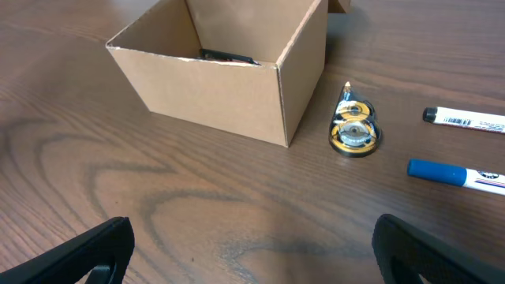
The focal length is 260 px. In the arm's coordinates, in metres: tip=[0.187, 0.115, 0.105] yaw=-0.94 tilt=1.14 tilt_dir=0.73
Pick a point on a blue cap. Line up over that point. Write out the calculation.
Blue cap: pixel (440, 173)
Spot straight below the gripper: below the image
Gap right in the image ~ 0.134 m
Gap up in the image ~ 0.079 m
Image right, in the arm's axes = (cos(yaw), sin(yaw)) = (cos(-0.94), sin(-0.94)) = (0.590, -0.808)
Image up, in the arm's axes = (-sin(yaw), cos(yaw)) = (0.808, 0.590)
Move = gap right * image right + gap up * image up = 0.134 * (0.590, -0.808) + 0.079 * (0.808, 0.590) = (0.143, -0.062) m
New position = tip + move = (0.187, 0.115) + (0.143, -0.062) = (0.330, 0.053) m
Distance to move = sqrt(0.143**2 + (-0.062)**2) = 0.156 m
Lined up before the move (within 0.02 m)? 0.156 >= 0.02, so no
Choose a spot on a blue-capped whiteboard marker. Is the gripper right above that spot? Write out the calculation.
Blue-capped whiteboard marker: pixel (456, 176)
Spot straight below the gripper: below the image
Gap right in the image ~ 0.144 m
Gap up in the image ~ 0.075 m
Image right, in the arm's axes = (cos(yaw), sin(yaw)) = (cos(-0.94), sin(-0.94)) = (0.590, -0.808)
Image up, in the arm's axes = (-sin(yaw), cos(yaw)) = (0.808, 0.590)
Move = gap right * image right + gap up * image up = 0.144 * (0.590, -0.808) + 0.075 * (0.808, 0.590) = (0.146, -0.072) m
New position = tip + move = (0.187, 0.115) + (0.146, -0.072) = (0.333, 0.043) m
Distance to move = sqrt(0.146**2 + (-0.072)**2) = 0.163 m
Lined up (within 0.02 m)? 0.163 >= 0.02, so no
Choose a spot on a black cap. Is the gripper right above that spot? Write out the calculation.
Black cap: pixel (430, 110)
Spot straight below the gripper: below the image
Gap right in the image ~ 0.153 m
Gap up in the image ~ 0.146 m
Image right, in the arm's axes = (cos(yaw), sin(yaw)) = (cos(-0.94), sin(-0.94)) = (0.590, -0.808)
Image up, in the arm's axes = (-sin(yaw), cos(yaw)) = (0.808, 0.590)
Move = gap right * image right + gap up * image up = 0.153 * (0.590, -0.808) + 0.146 * (0.808, 0.590) = (0.208, -0.037) m
New position = tip + move = (0.187, 0.115) + (0.208, -0.037) = (0.395, 0.078) m
Distance to move = sqrt(0.208**2 + (-0.037)**2) = 0.211 m
Lined up (within 0.02 m)? 0.211 >= 0.02, so no
